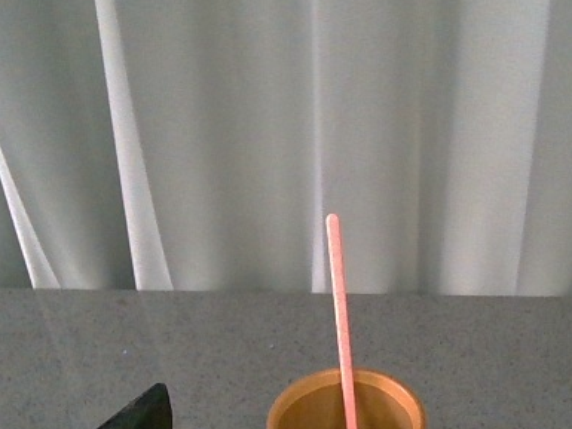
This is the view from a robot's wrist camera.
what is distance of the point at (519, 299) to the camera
61.8 centimetres

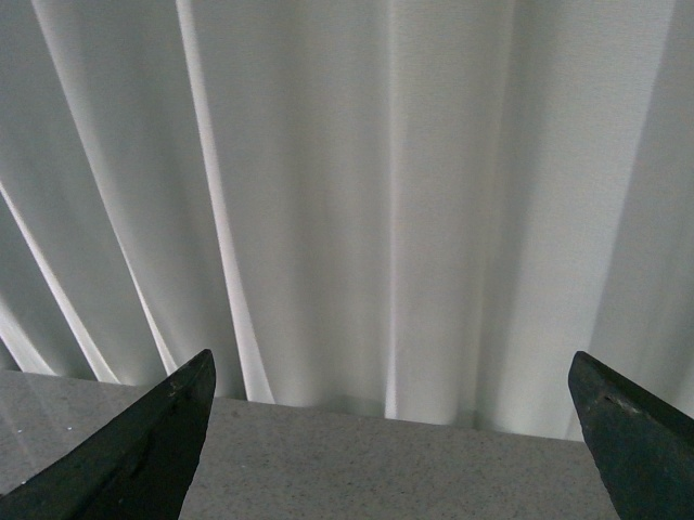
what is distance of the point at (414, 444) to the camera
54.4 centimetres

